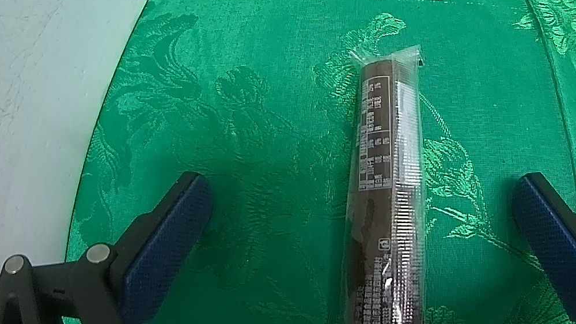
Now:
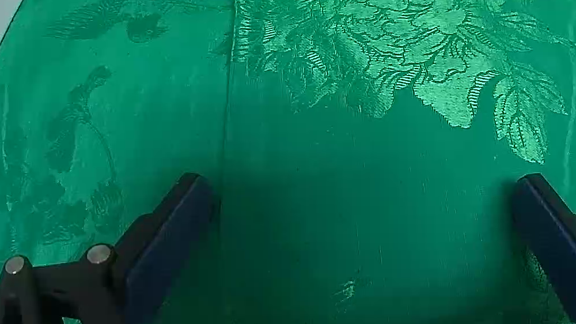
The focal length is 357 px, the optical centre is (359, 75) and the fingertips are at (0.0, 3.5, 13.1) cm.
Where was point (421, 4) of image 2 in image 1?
out of view
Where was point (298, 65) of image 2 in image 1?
out of view
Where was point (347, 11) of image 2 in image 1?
out of view
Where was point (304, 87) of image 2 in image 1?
out of view
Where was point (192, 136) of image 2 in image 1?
[531, 94]
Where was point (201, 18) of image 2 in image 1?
out of view
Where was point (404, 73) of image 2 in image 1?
out of view
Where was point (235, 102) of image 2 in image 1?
[555, 70]
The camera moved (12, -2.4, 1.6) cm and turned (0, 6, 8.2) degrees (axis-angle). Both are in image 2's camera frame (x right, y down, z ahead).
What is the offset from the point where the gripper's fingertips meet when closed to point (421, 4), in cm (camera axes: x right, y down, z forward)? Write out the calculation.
In image 1: out of view, so can't triangulate
Depth by eye ≈ 16.6 cm
Right of the camera ≈ 3.0 cm
Down from the camera ≈ -3.4 cm
Offset = (right, down, depth) - fingertips = (3.0, -3.4, 16.6) - (0.0, 3.5, 13.1) = (3.0, -6.9, 3.5) cm
Between the fingers? no
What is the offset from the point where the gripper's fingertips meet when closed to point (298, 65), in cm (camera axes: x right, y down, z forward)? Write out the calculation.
In image 1: out of view, so can't triangulate
Depth by eye ≈ 14.6 cm
Right of the camera = (x - centre x) × depth / focal length = (298 - 359) × 14.6 / 357 = -2.5 cm
Down from the camera = (y - centre y) × depth / focal length = (65 - 75) × 14.6 / 357 = -0.4 cm
Offset = (right, down, depth) - fingertips = (-2.5, -0.4, 14.6) - (0.0, 3.5, 13.1) = (-2.5, -3.9, 1.5) cm
Between the fingers? no
